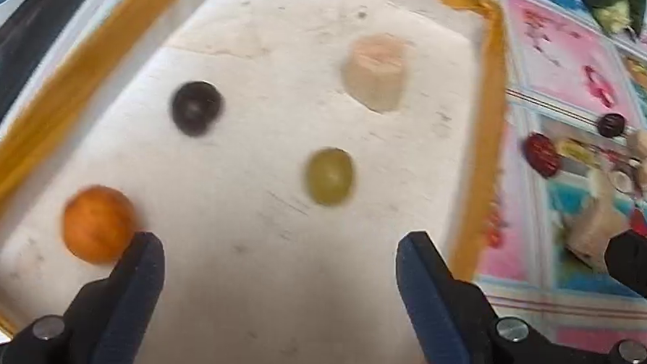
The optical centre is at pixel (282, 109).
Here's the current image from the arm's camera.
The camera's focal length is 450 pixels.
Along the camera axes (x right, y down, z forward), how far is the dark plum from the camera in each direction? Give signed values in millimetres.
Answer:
[-38, -8, 206]
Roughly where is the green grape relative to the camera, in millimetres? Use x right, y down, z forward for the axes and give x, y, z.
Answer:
[23, 23, 194]
